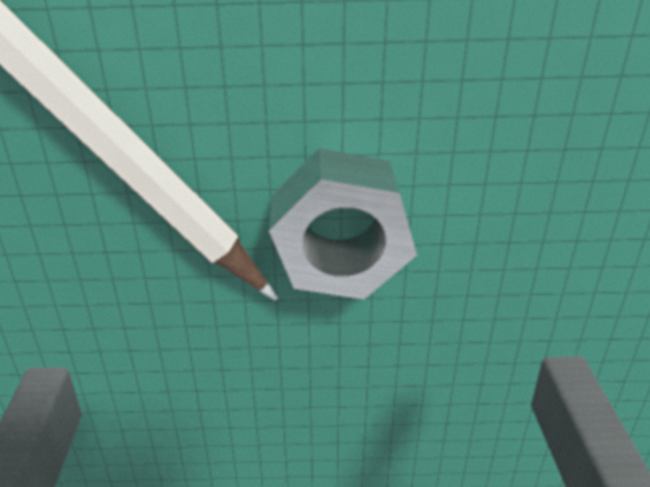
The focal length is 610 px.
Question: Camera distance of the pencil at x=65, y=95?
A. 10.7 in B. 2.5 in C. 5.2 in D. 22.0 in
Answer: C.

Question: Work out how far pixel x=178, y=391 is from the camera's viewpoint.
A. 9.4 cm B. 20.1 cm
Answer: B.

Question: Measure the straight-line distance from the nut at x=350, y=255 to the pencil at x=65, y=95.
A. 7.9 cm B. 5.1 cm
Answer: A.

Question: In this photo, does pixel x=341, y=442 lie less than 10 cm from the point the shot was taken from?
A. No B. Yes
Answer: A.

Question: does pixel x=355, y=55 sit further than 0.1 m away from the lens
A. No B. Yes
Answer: B.

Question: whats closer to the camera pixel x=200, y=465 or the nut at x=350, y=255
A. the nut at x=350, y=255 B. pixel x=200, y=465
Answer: A.

